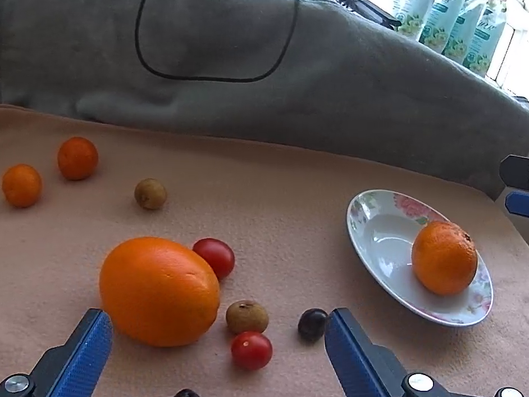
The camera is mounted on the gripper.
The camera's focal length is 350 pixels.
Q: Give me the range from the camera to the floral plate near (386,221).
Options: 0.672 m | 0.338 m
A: 0.338 m
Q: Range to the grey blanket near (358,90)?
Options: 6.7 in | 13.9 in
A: 13.9 in
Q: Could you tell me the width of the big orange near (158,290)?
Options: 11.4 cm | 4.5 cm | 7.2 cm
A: 7.2 cm
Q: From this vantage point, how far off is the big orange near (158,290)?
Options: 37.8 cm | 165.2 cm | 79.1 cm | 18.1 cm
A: 18.1 cm
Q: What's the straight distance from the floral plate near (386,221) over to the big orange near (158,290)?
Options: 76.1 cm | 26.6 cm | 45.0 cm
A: 26.6 cm
